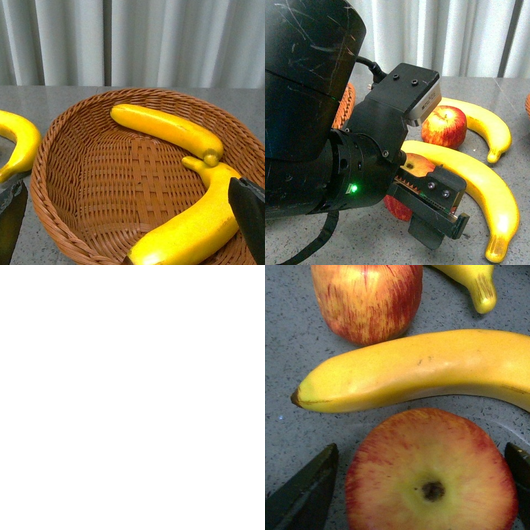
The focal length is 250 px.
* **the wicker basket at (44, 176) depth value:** 24.3cm
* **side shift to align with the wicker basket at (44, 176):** 6.2cm left
